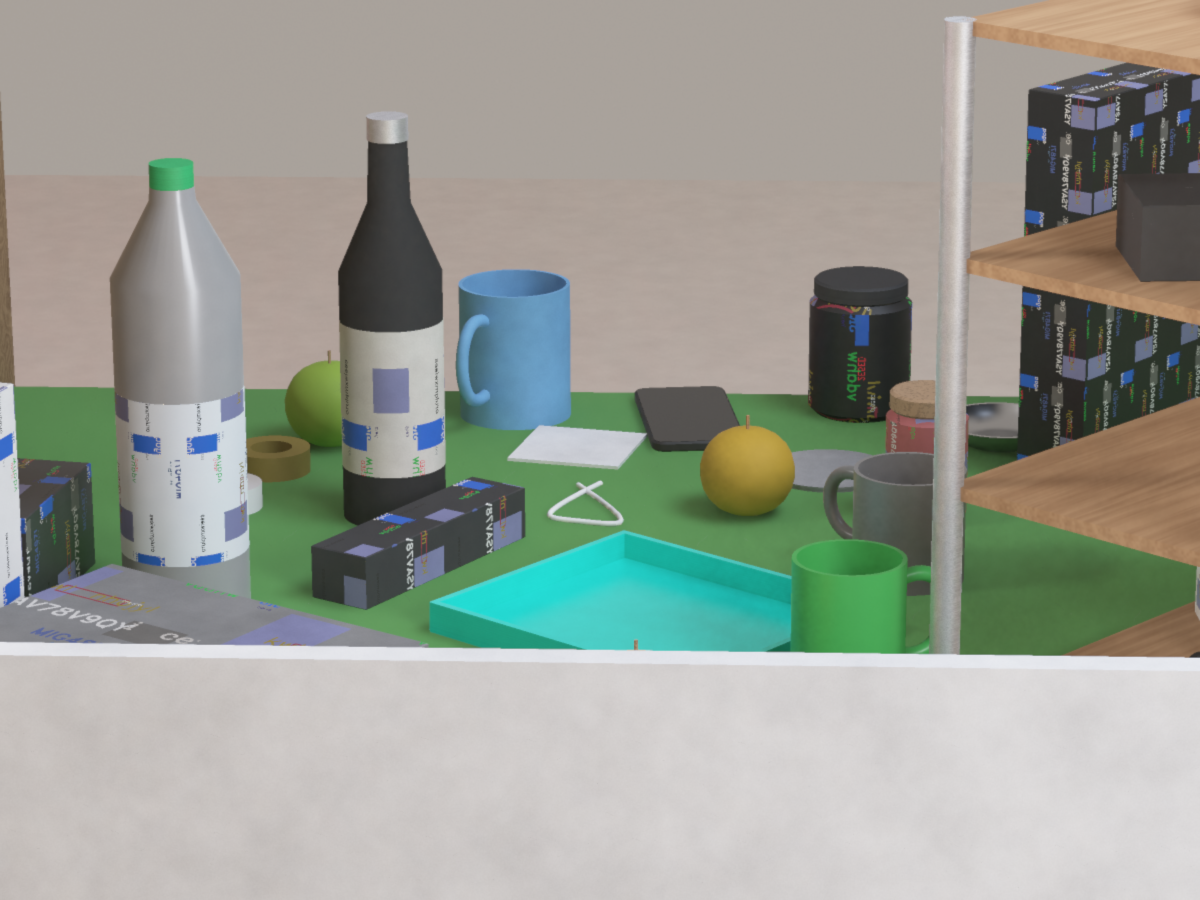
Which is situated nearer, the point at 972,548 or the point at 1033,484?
the point at 1033,484

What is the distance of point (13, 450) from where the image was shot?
2.464 meters

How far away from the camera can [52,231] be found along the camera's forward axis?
6745 mm

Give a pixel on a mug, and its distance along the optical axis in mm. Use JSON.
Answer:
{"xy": [514, 349], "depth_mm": 2998}

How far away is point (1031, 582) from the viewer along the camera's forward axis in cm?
266.5

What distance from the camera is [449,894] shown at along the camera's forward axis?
2.080 metres

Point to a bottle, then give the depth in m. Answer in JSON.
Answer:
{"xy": [180, 393], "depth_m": 2.544}

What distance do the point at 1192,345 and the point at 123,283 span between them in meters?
0.866

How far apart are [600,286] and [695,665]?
435.3 centimetres

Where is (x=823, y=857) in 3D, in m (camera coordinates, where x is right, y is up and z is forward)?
(0.121, -0.221, 2.063)

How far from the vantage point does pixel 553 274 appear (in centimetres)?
305.4

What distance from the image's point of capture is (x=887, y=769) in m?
2.046

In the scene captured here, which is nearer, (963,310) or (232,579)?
(963,310)

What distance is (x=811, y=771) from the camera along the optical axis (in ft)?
6.722

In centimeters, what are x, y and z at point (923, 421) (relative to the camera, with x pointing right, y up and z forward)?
(23.5, 2.1, 275.6)

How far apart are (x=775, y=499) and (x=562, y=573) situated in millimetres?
207

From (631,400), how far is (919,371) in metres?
2.818

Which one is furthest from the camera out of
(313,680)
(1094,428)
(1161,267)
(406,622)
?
(1094,428)

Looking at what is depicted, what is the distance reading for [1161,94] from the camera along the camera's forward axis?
281.9 centimetres
